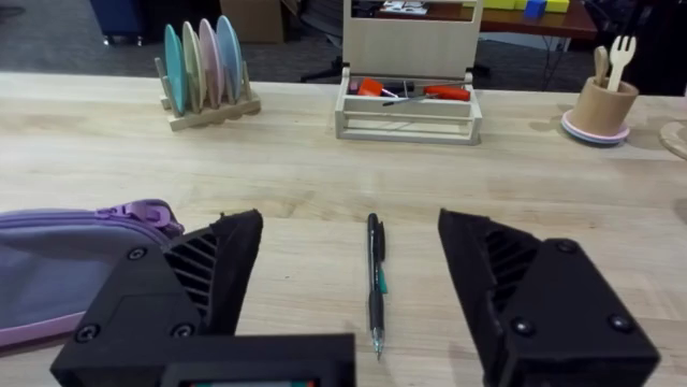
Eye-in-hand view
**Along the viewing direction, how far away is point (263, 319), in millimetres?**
Estimated at 319 mm.

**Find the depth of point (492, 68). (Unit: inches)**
The depth is 112.7 in.

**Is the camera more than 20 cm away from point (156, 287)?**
no

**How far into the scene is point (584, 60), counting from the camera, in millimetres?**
About 2926 mm from the camera.

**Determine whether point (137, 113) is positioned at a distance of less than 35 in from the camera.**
yes

